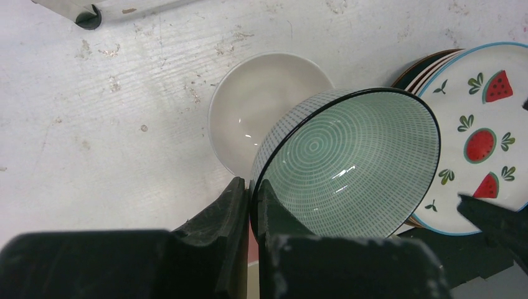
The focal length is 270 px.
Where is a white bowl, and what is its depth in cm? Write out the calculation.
Pixel: (276, 79)
Edges: (214, 151), (301, 57)
Size in the image = √((301 - 214)² + (151 - 57)²) = 128 px
Physical size ≈ 13.0 cm
Distance = focal length × physical size / size in the image = 270 × 13.0 / 128 = 27.4 cm
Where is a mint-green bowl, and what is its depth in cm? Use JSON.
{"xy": [347, 157], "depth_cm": 18.1}
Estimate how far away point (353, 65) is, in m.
0.30
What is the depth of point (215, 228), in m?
0.08
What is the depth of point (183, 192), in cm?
29.6
